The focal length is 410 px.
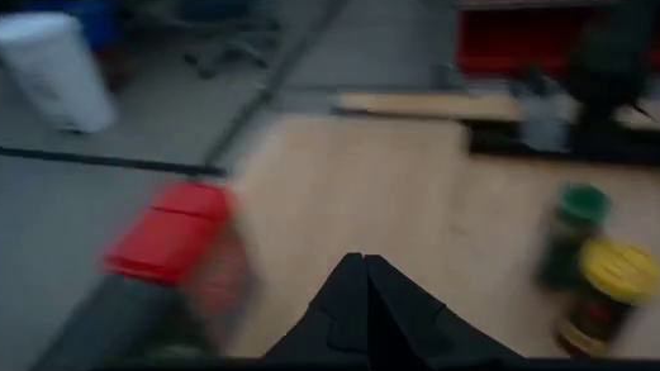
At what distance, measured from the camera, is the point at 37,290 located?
4.962 ft

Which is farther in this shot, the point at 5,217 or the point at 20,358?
the point at 5,217

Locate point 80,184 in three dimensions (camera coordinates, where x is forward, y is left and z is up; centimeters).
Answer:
(202.7, 124.3, 0.5)

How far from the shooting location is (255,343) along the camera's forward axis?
0.23 meters

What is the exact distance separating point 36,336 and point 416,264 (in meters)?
1.58

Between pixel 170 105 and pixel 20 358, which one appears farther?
pixel 170 105

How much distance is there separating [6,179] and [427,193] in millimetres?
2556

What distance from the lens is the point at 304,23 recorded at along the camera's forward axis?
3.46 m

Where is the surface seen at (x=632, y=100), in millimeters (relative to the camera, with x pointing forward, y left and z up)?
(481, -355, 99)

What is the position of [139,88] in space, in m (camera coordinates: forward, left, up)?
(2.830, 1.305, 0.668)

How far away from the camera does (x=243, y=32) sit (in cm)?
325.4

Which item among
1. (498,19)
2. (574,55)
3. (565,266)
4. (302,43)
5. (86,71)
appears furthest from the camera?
(302,43)

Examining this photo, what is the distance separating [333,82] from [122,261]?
2476 millimetres

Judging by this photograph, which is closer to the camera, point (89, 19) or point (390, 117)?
point (390, 117)

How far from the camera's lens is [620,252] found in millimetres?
297

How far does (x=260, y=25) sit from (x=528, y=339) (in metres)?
3.34

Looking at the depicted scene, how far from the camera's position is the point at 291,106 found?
94.75 inches

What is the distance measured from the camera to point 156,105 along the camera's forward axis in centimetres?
260.0

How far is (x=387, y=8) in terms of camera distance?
3.51m

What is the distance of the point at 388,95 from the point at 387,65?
205.7 centimetres

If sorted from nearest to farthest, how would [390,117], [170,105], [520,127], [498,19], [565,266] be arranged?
[565,266]
[520,127]
[390,117]
[498,19]
[170,105]

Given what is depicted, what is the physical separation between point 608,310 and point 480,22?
169.3cm

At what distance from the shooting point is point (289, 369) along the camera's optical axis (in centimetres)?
3.4
